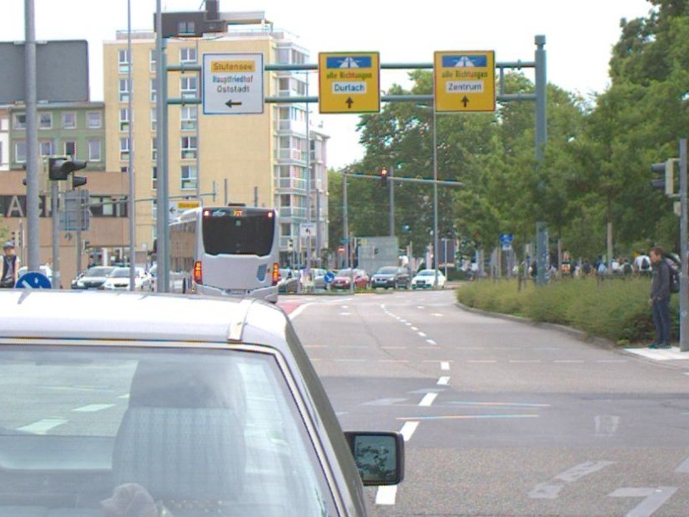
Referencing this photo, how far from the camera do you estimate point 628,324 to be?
52.6m

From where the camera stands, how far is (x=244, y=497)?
17.9ft

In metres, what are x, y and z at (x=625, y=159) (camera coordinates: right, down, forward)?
(5.89, -2.06, 61.48)

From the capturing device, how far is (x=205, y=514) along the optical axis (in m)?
5.40

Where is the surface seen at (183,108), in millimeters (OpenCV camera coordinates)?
(-4254, -3928, 76572)

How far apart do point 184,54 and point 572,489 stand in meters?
58.0

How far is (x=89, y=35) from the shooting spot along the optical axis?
43.9 metres

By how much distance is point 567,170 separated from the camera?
74.8 m

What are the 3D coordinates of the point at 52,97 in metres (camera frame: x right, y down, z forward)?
(-4.44, -2.43, 43.95)

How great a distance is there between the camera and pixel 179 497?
551cm

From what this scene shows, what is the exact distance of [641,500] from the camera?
61.3ft

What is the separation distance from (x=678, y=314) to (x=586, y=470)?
1230 inches

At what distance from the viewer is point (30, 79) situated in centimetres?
4399

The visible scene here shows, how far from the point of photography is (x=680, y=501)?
18.6 meters
